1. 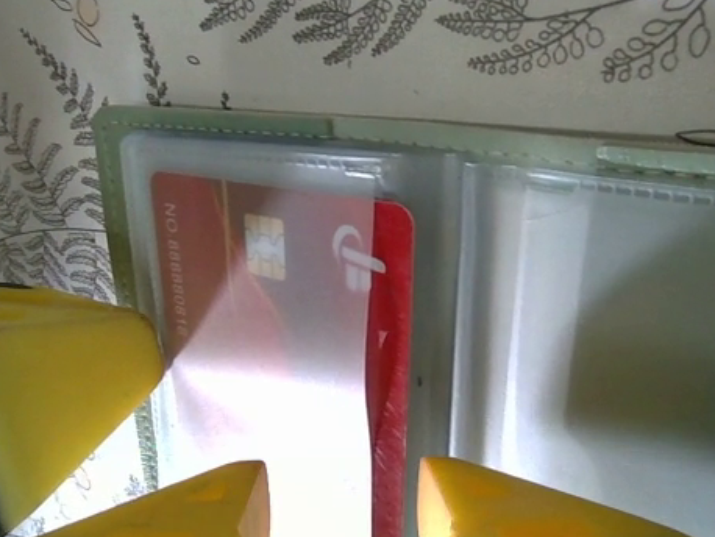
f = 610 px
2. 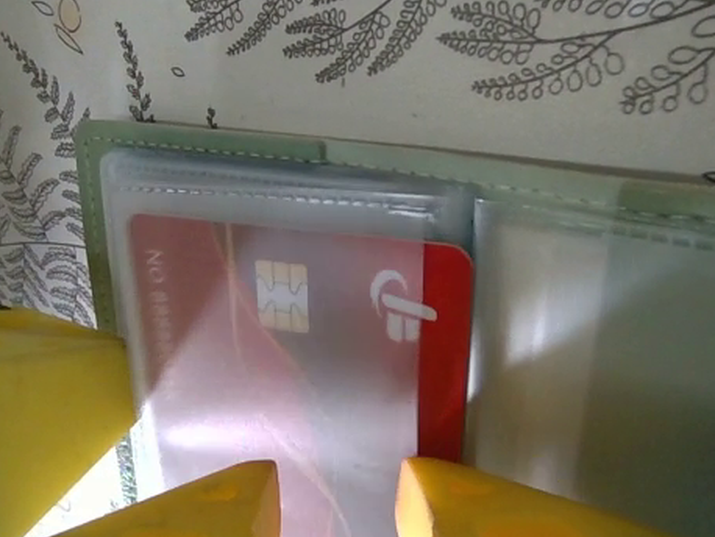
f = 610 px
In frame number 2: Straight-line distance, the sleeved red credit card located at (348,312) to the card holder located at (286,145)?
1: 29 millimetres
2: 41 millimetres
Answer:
1
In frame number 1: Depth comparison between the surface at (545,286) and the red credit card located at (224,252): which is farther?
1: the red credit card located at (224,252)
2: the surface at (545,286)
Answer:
1
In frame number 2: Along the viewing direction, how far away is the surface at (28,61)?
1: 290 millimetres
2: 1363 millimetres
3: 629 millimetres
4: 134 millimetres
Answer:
4
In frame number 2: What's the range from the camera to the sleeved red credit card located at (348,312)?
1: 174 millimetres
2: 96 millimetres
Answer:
2
